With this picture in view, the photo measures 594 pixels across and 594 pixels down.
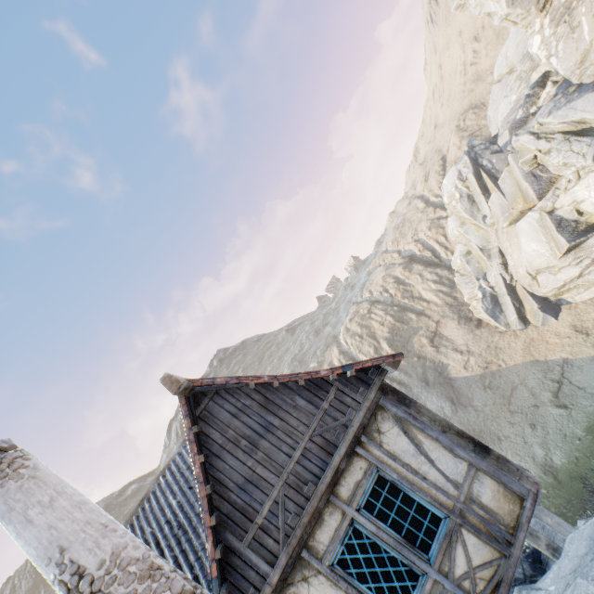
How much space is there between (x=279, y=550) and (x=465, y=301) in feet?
103

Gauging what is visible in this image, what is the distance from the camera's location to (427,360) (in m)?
30.8

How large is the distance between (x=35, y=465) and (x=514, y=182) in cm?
3084

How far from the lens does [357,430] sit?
521 cm

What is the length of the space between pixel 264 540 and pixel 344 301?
66.1 metres

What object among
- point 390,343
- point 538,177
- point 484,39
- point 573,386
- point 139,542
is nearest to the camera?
point 139,542

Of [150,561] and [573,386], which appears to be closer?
[150,561]

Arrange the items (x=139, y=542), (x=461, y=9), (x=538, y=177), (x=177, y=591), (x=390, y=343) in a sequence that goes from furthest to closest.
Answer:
(x=390, y=343) → (x=461, y=9) → (x=538, y=177) → (x=139, y=542) → (x=177, y=591)

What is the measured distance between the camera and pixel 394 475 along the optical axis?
16.3 ft

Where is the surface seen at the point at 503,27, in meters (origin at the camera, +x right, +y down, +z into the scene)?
(25.94, -33.87, 37.31)

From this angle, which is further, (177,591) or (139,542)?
(139,542)

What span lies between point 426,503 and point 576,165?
77.6ft

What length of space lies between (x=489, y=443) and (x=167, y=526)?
2209cm

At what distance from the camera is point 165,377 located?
465 centimetres

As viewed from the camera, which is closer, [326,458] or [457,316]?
[326,458]

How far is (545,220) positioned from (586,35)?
10.8m

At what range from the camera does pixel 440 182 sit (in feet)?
144

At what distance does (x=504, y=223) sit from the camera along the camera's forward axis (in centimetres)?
2466

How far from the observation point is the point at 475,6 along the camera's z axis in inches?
889

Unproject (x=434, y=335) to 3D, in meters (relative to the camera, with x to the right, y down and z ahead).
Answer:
(14.70, 4.11, 31.67)

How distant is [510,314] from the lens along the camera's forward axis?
24125 mm

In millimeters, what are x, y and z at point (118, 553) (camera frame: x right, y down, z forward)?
(-2599, 3733, 4320)

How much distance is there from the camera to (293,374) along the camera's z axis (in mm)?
5203
